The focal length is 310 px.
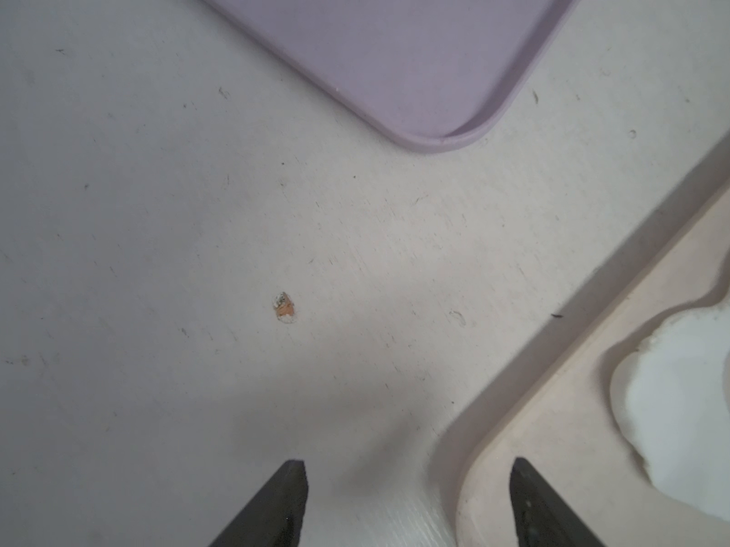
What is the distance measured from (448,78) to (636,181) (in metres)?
0.093

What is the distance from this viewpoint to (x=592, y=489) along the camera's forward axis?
4.86 inches

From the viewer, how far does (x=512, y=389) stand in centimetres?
12.7

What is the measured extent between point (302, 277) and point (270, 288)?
1.5 centimetres

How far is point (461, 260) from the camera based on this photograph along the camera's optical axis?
0.132m

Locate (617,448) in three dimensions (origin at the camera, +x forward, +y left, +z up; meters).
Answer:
(0.124, -0.107, -0.069)

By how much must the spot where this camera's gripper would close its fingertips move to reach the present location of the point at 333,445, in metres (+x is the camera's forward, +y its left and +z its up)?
(0.035, 0.016, -0.016)

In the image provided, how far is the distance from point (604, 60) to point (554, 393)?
0.462ft

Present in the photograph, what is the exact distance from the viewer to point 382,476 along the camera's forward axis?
12.7cm

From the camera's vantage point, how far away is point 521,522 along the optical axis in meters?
0.076

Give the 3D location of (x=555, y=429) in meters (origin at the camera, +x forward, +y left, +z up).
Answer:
(0.124, -0.080, -0.061)

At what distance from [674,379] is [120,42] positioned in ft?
0.904

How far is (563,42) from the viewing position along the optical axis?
13.8cm

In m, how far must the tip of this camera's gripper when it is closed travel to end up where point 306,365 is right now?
0.049

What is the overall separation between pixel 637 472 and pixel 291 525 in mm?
142

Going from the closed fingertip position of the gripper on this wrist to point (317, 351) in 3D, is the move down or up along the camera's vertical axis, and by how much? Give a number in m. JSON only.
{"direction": "up", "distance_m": 0.021}

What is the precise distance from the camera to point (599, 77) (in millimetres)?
137

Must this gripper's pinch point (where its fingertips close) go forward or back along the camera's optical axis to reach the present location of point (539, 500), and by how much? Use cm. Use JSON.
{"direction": "back", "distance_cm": 2.5}

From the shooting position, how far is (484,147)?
0.134m

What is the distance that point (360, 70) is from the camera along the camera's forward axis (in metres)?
0.137

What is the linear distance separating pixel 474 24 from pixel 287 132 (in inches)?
3.73

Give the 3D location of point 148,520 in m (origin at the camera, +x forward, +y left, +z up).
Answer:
(0.128, 0.091, -0.097)
